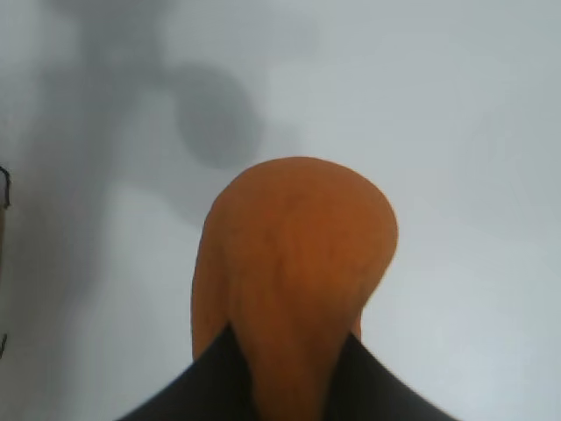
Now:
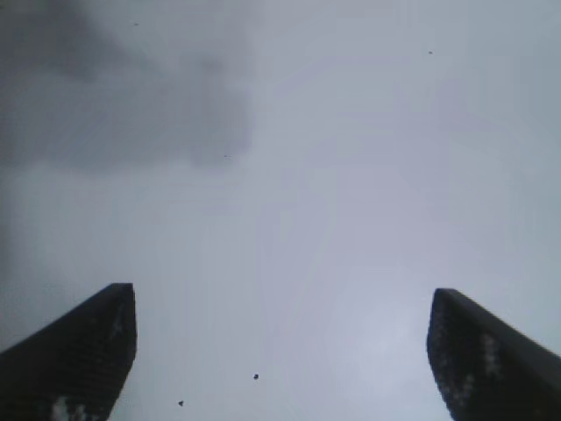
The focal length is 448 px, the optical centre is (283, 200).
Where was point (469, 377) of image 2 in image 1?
on the gripper
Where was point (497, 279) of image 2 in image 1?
out of view
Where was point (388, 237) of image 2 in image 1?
[477, 248]
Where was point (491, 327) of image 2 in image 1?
on the gripper
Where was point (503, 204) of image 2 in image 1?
out of view
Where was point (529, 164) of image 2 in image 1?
out of view
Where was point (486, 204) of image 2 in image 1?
out of view
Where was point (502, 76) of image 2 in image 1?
out of view
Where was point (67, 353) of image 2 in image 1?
on the gripper
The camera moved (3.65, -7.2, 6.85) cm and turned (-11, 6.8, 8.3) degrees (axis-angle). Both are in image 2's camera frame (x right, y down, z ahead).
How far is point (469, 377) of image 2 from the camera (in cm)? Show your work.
Match in image 1: it moves with the camera, so can't triangulate
Estimated depth ≈ 10.0 cm
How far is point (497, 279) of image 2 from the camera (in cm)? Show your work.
Match in image 1: out of view, so can't triangulate
Estimated depth ≈ 28.6 cm
